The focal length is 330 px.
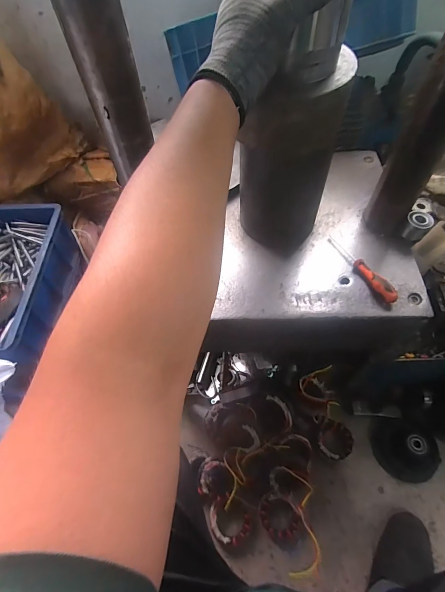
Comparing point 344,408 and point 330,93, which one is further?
point 344,408

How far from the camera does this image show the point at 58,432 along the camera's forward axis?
0.149 meters

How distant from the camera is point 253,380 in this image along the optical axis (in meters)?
0.848

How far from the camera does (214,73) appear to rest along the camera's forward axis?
0.920ft

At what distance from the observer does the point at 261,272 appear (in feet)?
1.795

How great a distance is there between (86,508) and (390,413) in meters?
0.878

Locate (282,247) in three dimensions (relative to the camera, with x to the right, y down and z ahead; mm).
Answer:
(102, -84, 569)

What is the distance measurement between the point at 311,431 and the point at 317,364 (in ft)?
0.516

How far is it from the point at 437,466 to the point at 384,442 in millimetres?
118

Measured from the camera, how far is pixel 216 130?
10.48 inches

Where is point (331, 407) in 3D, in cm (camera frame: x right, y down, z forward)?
(26.4, 26.9, 81.0)

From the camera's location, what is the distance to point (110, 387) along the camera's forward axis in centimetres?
16.0

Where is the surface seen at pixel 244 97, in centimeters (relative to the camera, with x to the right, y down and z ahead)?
(2.0, -18.0, 30.2)

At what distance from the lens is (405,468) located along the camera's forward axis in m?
0.773

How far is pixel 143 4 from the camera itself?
87.2cm

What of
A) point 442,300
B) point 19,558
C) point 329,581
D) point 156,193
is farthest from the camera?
point 329,581

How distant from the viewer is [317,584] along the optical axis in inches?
27.02

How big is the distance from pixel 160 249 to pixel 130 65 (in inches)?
11.83

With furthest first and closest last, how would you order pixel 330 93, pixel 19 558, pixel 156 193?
pixel 330 93 → pixel 156 193 → pixel 19 558

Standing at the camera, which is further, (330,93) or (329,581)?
(329,581)

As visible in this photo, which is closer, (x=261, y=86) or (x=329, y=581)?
(x=261, y=86)

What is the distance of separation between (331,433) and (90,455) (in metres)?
0.794

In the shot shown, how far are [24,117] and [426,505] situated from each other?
1353 mm
